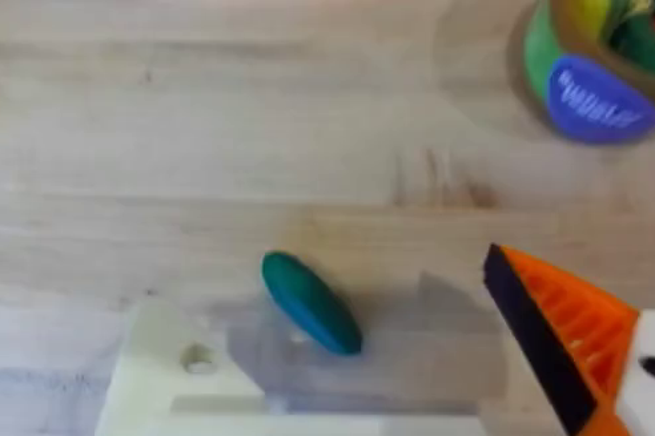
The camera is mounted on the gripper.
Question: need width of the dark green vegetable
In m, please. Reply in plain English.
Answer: Maybe 0.036 m.

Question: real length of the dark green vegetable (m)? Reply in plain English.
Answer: Approximately 0.092 m.

